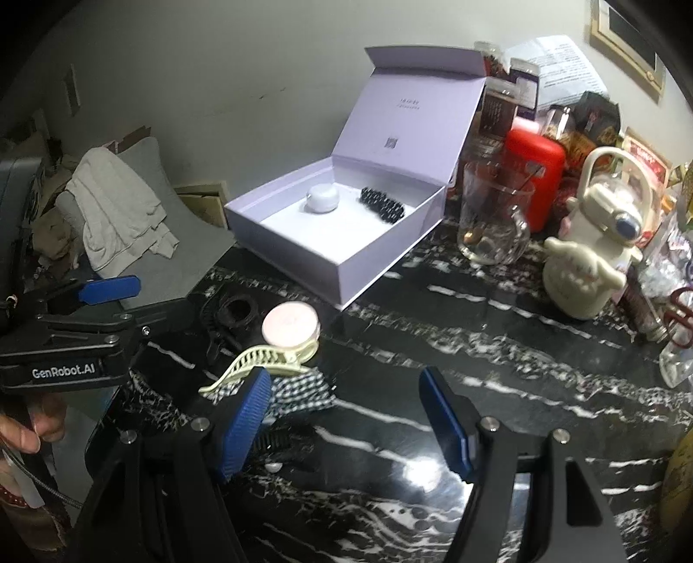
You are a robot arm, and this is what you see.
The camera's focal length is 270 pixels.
- Work out whether the surface at column 313, row 196 or the surface at column 321, row 391 is the more distant one. Answer in a sentence.
- Of the surface at column 313, row 196 and the surface at column 321, row 391, the one farther from the camera is the surface at column 313, row 196.
- Tell me the distance from the camera to the surface at column 465, row 129. No need to be exact. Answer in a sentence.
- The distance between the camera and the surface at column 465, row 129 comes out to 303 millimeters.
- Can you tell how far the surface at column 190, row 374 is from the camera? No need to be exact. Answer in a sentence.
- The camera is separated from the surface at column 190, row 374 by 227 millimeters.
- Guess how far the surface at column 211, row 472 is from the lens. No need to be exact. Answer in a sentence.
- From where the picture was taken, the surface at column 211, row 472 is about 56 millimeters away.
- distance the surface at column 465, row 129 and the surface at column 313, row 196
No need to be exact. Answer in a sentence.
- From the surface at column 465, row 129 to the surface at column 313, row 196 it is 255 millimeters.
